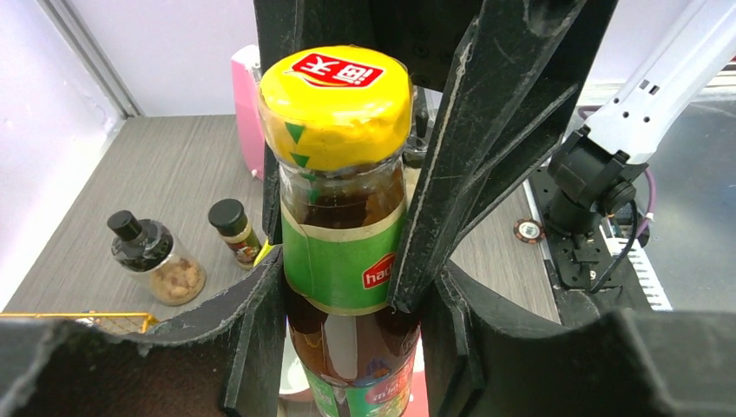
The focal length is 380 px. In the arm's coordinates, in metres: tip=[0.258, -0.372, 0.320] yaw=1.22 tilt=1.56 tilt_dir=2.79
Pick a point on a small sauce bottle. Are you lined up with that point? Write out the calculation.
Small sauce bottle: at (228, 219)
Where the gripper would land if it went straight down: (359, 255)
Error right in the picture ≈ -0.170 m
Error up in the picture ≈ 0.179 m
Picture right, in the arm's axes = (cos(yaw), sin(yaw)) = (cos(1.22), sin(1.22)) = (0.344, 0.939)
Picture up, in the arm's axes = (-sin(yaw), cos(yaw)) = (-0.939, 0.344)
Move = error right · picture right + error up · picture up = -0.170 · (0.344, 0.939) + 0.179 · (-0.939, 0.344) = (-0.227, -0.098) m
Goal = tip + move = (0.258, -0.372) + (-0.227, -0.098) = (0.031, -0.470) m
Distance to move = √((-0.227)² + (-0.098)²) = 0.247 m
Lined up (within 0.02 m)? 0.247 ≥ 0.02, so no
